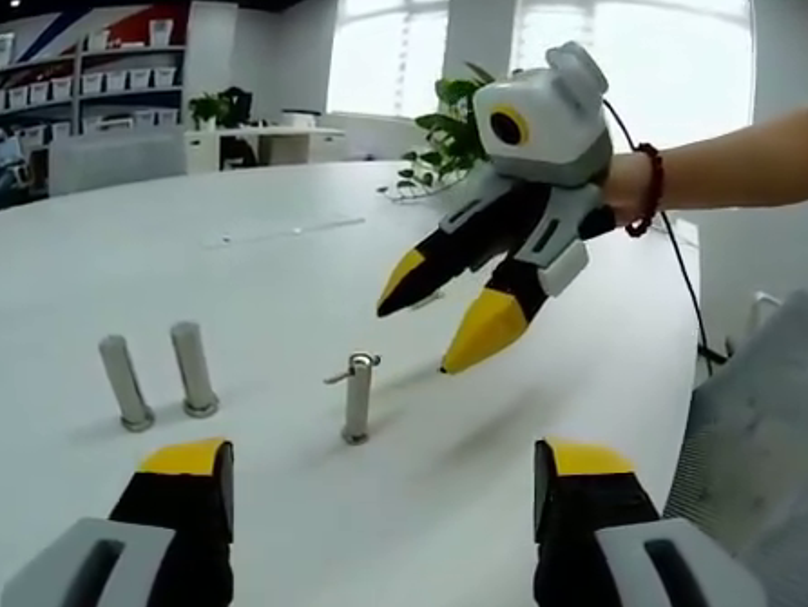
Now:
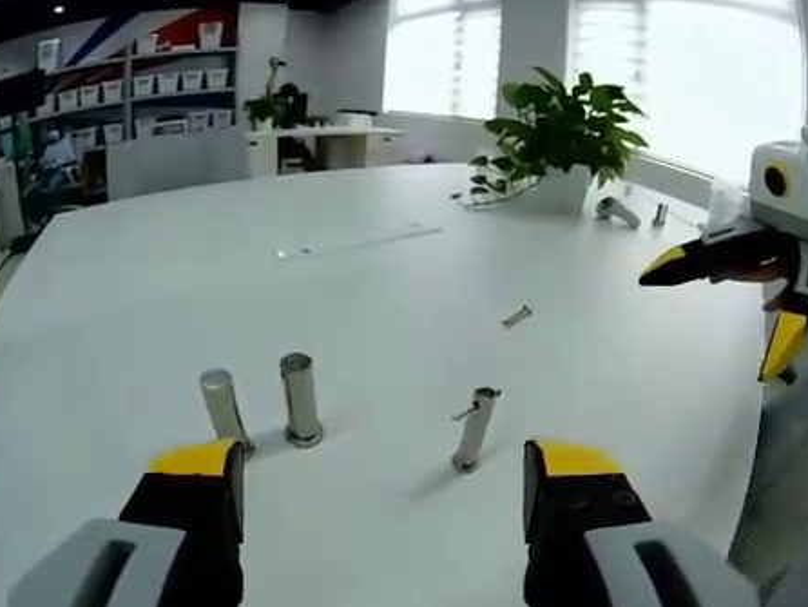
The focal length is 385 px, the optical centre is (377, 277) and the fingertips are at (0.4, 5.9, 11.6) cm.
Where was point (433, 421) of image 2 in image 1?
[318, 390]
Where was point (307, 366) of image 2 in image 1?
[195, 334]
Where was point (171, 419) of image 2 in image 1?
[91, 397]
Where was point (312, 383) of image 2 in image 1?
[201, 352]
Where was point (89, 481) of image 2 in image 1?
[20, 453]
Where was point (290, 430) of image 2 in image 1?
[187, 401]
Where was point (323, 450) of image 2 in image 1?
[219, 419]
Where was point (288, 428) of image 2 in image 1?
[185, 400]
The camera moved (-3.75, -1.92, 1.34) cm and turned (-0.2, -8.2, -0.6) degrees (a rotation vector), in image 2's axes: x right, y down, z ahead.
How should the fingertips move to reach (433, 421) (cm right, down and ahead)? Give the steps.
Same point in image 1: (318, 390)
Lens distortion: too large to triangulate
Depth ≈ 26.4 cm
Right of the camera ≈ 4.1 cm
Down from the camera ≈ 10.4 cm
From the fingertips = (right, down, depth) − fingertips = (4.1, 10.4, 26.4) − (0.4, 5.9, 11.6) = (3.7, 4.5, 14.8) cm
Would the fingertips close on that exact spot? no
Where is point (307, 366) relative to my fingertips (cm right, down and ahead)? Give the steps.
Same point in image 1: (195, 334)
Lens distortion: too large to triangulate
Depth ≈ 21.8 cm
Right of the camera ≈ -4.1 cm
Down from the camera ≈ 5.2 cm
From the fingertips = (right, down, depth) − fingertips = (-4.1, 5.2, 21.8) − (0.4, 5.9, 11.6) = (-4.5, -0.7, 10.2) cm
Would the fingertips close on that exact spot? no
